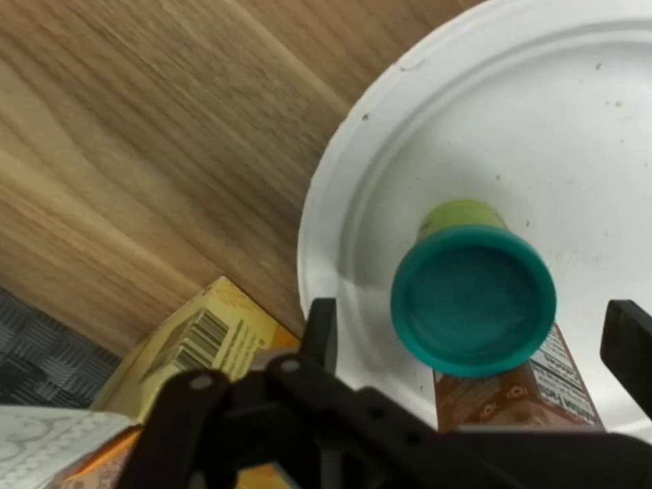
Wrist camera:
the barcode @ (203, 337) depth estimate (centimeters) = 18.6
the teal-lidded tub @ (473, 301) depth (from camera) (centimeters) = 15.1
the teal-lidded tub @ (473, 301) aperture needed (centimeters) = 4.8
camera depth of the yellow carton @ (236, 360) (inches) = 7.6
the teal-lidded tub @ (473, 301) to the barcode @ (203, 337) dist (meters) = 0.102
